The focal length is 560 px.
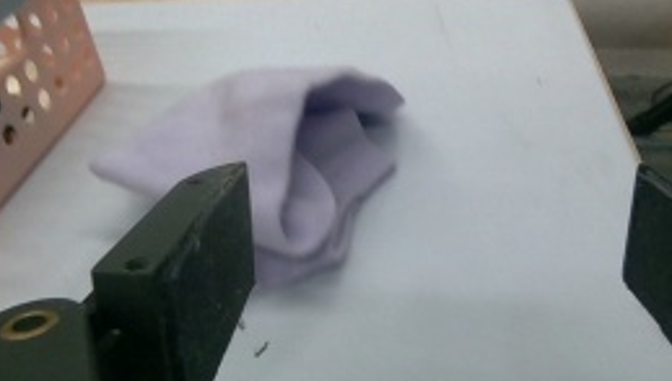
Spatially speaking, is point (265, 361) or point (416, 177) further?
point (416, 177)

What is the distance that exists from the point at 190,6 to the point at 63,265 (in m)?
0.248

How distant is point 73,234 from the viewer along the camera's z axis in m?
0.240

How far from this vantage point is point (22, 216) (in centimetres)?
25.2

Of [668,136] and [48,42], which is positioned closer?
[48,42]

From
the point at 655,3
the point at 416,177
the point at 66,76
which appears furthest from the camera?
the point at 655,3

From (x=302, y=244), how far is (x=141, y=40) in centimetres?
23.3

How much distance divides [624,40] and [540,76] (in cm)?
158.6

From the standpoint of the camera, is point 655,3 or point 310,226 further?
point 655,3

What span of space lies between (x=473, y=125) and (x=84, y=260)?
176 mm

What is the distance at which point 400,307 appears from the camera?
0.192 meters

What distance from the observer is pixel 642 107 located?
134.0cm

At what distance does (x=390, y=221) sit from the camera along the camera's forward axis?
22.3 cm

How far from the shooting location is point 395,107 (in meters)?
0.271

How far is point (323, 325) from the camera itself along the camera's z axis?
0.627 feet

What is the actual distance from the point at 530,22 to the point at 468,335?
0.236 m

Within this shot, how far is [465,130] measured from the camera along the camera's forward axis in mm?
262

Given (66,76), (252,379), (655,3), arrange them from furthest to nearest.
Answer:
(655,3), (66,76), (252,379)

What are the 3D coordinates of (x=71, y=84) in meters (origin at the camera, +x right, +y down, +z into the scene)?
(-0.135, -0.055, 0.303)

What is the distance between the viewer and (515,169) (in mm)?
236

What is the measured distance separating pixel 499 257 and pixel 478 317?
0.090ft

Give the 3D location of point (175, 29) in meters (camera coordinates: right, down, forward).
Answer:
(-0.106, -0.107, 0.384)

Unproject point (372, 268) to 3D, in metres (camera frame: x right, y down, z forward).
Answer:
(0.014, 0.028, 0.206)
